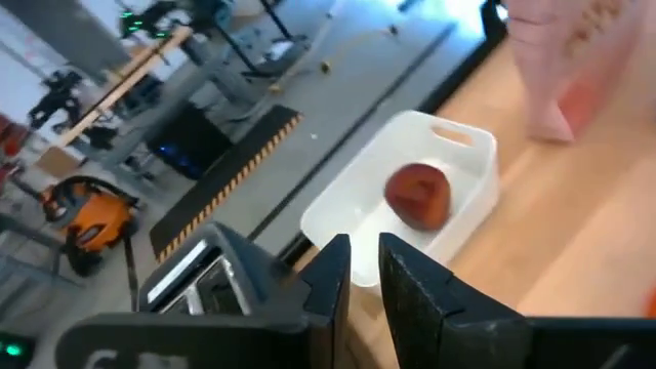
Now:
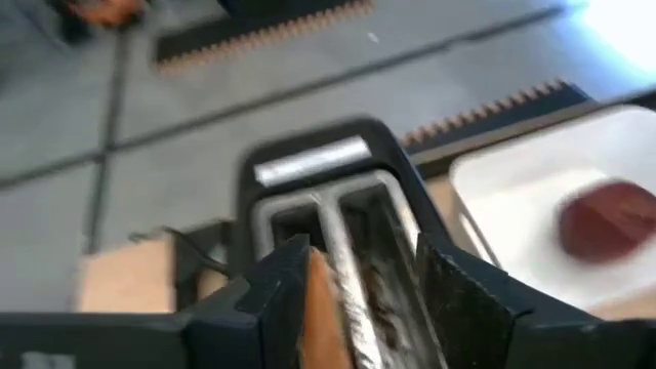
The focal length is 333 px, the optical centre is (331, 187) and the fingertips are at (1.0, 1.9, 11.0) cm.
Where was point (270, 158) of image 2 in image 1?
[157, 282]
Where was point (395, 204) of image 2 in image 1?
[226, 273]
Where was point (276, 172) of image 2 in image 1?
[157, 289]
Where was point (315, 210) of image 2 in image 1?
[181, 300]
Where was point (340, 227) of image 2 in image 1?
[194, 304]
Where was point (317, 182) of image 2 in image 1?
[184, 281]
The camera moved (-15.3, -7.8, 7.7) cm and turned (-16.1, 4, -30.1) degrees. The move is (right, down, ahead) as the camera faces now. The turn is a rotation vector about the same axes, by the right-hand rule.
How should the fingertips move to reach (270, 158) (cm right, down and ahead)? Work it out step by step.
Match in image 1: (157, 282)
Lens distortion: small
Corrected for the turn = (157, 282) rotated by (16.1, -4, 30.1) degrees = (126, 83)
Shift in x = 126 - 270 = -144 px
Pixels from centre = 126 - 331 = -205 px
Depth = (focal length * move right - pixels from centre * move ahead) / shift = (333 * (-15.3) - (-205) * 7.7) / (-144) = (-5094.9 - (-1578.5)) / (-144) = -3516.4 / (-144) = 24.4 cm
Right of the camera = (x - centre x) * depth / focal length = (270 - 331) * 24.4 / 333 = -4.5 cm
Down from the camera = (y - centre y) * depth / focal length = (158 - 187) * 24.4 / 333 = -2.1 cm
From the fingertips = (right, down, depth) - fingertips = (-4.5, -2.1, 24.4) - (1.0, 1.9, 11.0) = (-5.5, -4.0, 13.4) cm
Between the fingers? no
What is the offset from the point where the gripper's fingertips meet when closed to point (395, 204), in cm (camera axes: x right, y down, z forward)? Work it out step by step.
Match in image 1: (226, 273)
Lens distortion: small
Corrected for the turn = (226, 273) rotated by (16.1, -4, 30.1) degrees = (196, 112)
Shift in x = 196 - 395 = -199 px
Pixels from centre = 196 - 331 = -135 px
Depth = (focal length * move right - pixels from centre * move ahead) / shift = (333 * (-15.3) - (-135) * 7.7) / (-199) = (-5094.9 - (-1039.5)) / (-199) = -4055.4 / (-199) = 20.4 cm
Right of the camera = (x - centre x) * depth / focal length = (395 - 331) * 20.4 / 333 = 3.9 cm
Down from the camera = (y - centre y) * depth / focal length = (204 - 187) * 20.4 / 333 = 1.0 cm
From the fingertips = (right, down, depth) - fingertips = (3.9, 1.0, 20.4) - (1.0, 1.9, 11.0) = (2.9, -0.9, 9.4) cm
Between the fingers? no
